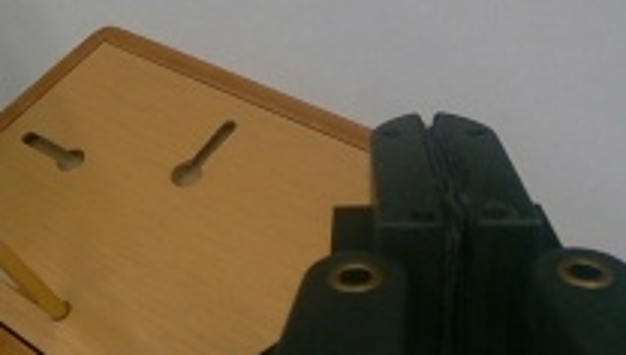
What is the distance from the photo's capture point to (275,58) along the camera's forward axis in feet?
0.912

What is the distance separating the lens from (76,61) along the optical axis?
267 millimetres

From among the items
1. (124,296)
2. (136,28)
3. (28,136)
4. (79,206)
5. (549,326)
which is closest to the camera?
(549,326)

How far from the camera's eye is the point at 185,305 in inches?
7.76

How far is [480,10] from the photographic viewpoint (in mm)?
275

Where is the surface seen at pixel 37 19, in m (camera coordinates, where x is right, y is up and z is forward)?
(-0.130, 0.075, 0.317)

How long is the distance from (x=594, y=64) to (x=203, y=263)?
0.167 meters

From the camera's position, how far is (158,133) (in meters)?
0.236

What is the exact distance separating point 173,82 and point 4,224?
74 millimetres

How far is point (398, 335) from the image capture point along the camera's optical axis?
0.062 m

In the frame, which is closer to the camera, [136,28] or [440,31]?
[440,31]

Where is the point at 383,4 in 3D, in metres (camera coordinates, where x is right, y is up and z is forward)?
(0.032, 0.078, 0.287)

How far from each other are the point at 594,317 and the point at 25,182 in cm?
21.3

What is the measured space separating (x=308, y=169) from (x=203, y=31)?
4.38 inches

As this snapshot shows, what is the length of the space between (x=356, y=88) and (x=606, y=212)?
0.105 metres

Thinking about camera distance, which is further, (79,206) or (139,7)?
(139,7)

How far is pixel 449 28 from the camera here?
0.892 ft

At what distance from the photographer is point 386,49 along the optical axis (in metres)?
0.271

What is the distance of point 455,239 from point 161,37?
246 mm

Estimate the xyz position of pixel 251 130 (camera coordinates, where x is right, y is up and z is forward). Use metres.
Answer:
(-0.021, 0.017, 0.230)

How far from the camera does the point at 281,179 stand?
0.216 metres

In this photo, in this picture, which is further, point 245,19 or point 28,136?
point 245,19

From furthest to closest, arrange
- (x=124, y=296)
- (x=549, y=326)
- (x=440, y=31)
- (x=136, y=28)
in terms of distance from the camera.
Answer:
(x=136, y=28) > (x=440, y=31) > (x=124, y=296) > (x=549, y=326)
